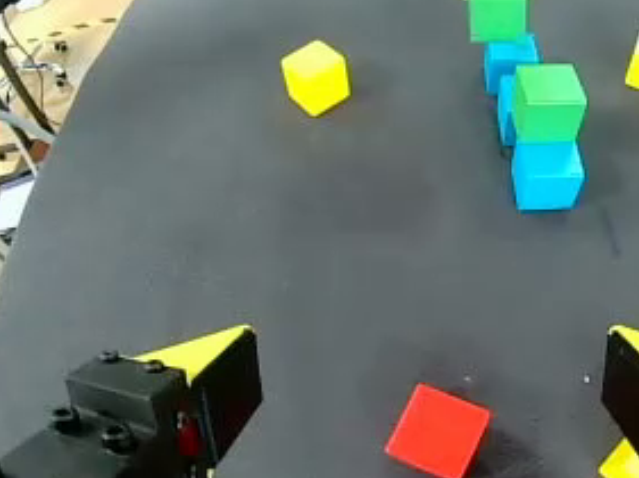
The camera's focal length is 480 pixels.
the surface at column 581, row 324 depth: 7.8 inches
farther item, the surface at column 378, row 160 vs the surface at column 389, row 67: The surface at column 389, row 67
the surface at column 594, row 205 depth value: 8.9 inches
camera depth of the surface at column 251, row 260: 10.0 inches
the surface at column 380, row 372 z distance from camera: 8.3 inches
depth of the surface at column 330, row 272: 9.5 inches
